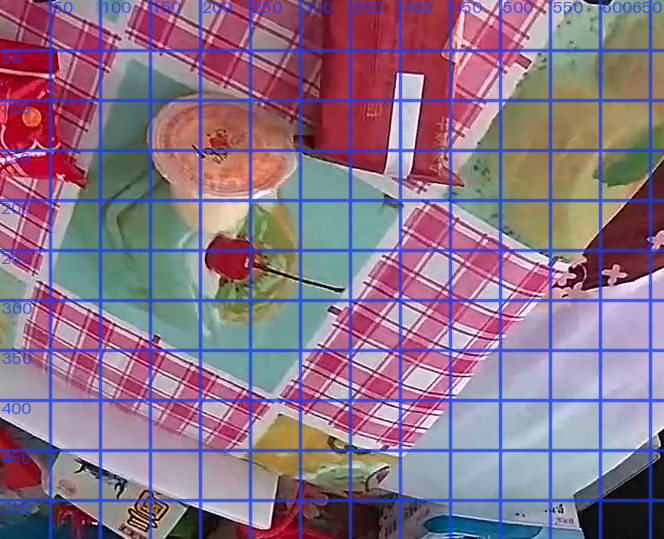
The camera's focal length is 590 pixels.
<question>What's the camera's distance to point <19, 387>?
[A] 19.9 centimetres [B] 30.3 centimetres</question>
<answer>[B] 30.3 centimetres</answer>
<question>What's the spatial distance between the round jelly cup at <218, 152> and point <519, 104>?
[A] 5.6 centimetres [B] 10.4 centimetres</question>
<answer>[B] 10.4 centimetres</answer>
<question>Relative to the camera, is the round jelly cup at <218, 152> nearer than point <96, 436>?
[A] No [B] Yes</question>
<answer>[B] Yes</answer>
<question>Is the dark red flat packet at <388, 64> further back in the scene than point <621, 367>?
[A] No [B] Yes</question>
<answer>[A] No</answer>
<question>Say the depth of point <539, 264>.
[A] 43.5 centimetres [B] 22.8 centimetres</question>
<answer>[B] 22.8 centimetres</answer>
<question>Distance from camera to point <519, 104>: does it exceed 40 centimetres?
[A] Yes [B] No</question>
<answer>[B] No</answer>
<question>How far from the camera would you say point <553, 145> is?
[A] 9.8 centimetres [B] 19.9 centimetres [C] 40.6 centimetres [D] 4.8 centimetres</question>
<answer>[B] 19.9 centimetres</answer>
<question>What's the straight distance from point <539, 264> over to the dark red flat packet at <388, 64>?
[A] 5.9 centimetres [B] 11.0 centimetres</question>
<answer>[B] 11.0 centimetres</answer>
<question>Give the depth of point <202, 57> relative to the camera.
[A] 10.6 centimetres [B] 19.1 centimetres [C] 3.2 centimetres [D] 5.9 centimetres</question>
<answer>[B] 19.1 centimetres</answer>
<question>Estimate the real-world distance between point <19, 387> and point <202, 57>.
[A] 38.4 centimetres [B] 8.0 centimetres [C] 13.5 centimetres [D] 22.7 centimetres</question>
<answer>[D] 22.7 centimetres</answer>
